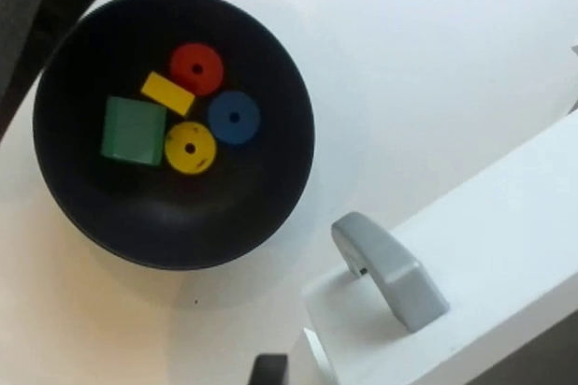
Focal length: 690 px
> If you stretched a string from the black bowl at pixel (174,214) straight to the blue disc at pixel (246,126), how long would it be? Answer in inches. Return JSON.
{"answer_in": 3.1}
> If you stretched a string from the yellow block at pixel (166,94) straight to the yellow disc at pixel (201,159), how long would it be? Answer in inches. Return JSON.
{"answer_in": 1.9}
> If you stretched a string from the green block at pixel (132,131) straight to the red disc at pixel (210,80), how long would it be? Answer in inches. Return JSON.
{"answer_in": 2.5}
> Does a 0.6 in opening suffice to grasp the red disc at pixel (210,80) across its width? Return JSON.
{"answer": false}
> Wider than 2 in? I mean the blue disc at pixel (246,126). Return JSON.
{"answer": false}
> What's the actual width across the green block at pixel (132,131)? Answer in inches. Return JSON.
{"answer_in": 1.5}
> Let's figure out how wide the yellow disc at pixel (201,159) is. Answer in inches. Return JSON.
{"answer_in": 1.4}
